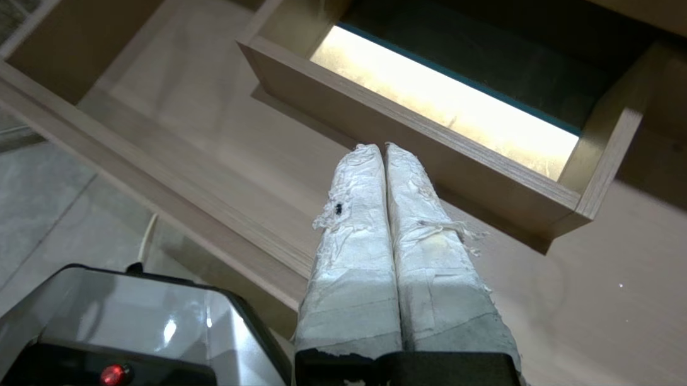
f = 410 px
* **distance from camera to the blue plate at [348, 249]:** Not in this picture
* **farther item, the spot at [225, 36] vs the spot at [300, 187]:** The spot at [225, 36]
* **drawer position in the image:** [206, 99]
